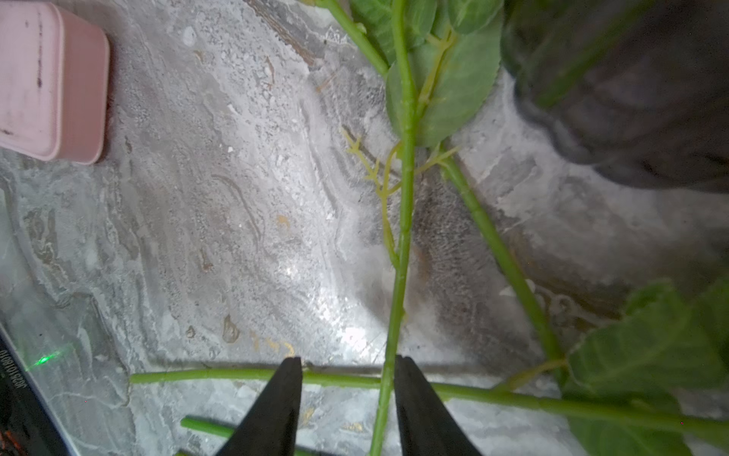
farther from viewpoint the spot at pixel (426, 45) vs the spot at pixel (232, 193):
the spot at pixel (232, 193)
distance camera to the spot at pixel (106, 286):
7.6 inches
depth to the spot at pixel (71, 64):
6.1 inches
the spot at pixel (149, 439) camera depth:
7.5 inches
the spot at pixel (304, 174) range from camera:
5.3 inches
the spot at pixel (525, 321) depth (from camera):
4.2 inches
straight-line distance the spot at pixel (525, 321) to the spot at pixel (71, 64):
11.1 inches
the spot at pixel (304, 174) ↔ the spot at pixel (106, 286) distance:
7.3 inches
